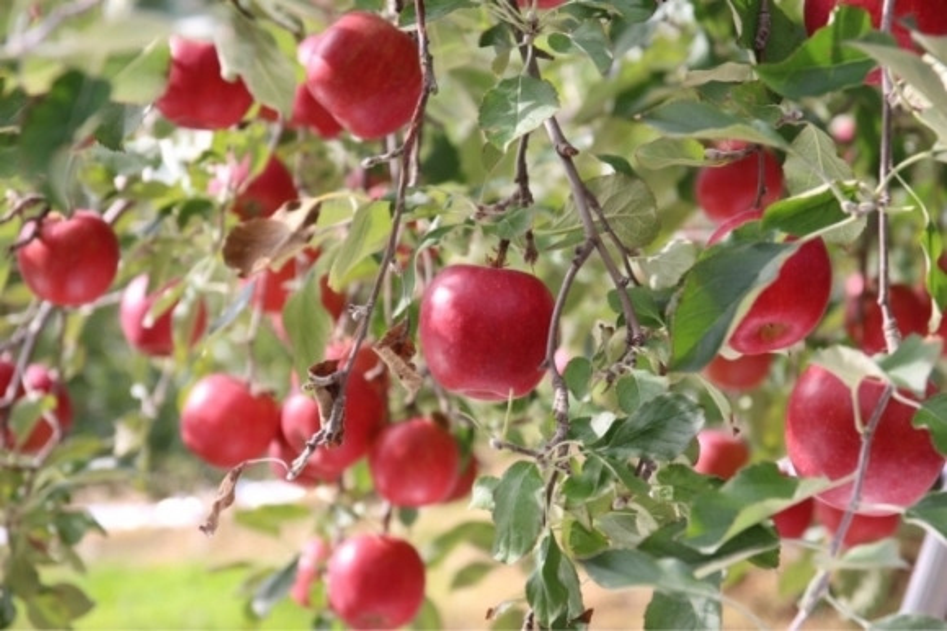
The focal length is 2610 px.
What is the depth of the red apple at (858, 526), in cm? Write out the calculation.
Opposite edges: (815, 514), (898, 527)
Real size ≈ 6.9 cm
Apparent size = sqrt((898 - 815)^2 + (527 - 514)^2) = 84 px
Depth = focal length * real size / apparent size = 2610 * 6.9 / 84 = 214.4 cm
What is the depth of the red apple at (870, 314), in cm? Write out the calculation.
Opposite edges: (845, 312), (930, 312)
Real size ≈ 7.1 cm
Apparent size = 930 - 845 = 85 px
Depth = focal length * real size / apparent size = 2610 * 7.1 / 85 = 218.0 cm
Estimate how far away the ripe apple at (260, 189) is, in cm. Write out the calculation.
Opposite edges: (207, 189), (297, 189)
Real size ≈ 7.5 cm
Apparent size = 297 - 207 = 90 px
Depth = focal length * real size / apparent size = 2610 * 7.5 / 90 = 217.5 cm
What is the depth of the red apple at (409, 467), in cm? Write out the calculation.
Opposite edges: (369, 461), (459, 461)
Real size ≈ 7.2 cm
Apparent size = 459 - 369 = 90 px
Depth = focal length * real size / apparent size = 2610 * 7.2 / 90 = 208.8 cm
